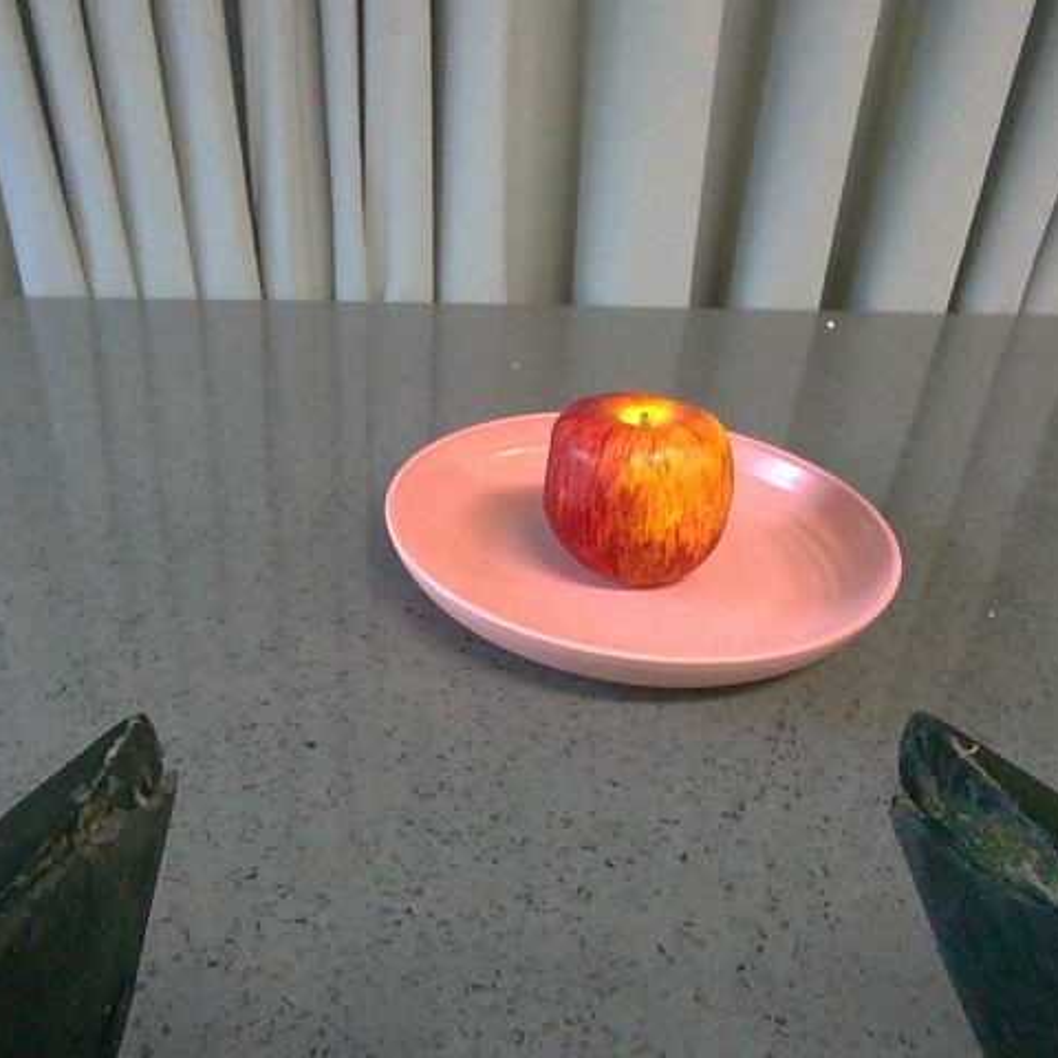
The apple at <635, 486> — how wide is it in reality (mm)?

approximately 65 mm

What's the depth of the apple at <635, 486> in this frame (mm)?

approximately 292 mm

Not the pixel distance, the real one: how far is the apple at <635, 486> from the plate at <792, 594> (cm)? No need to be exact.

approximately 9 cm

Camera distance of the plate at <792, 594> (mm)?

approximately 329 mm

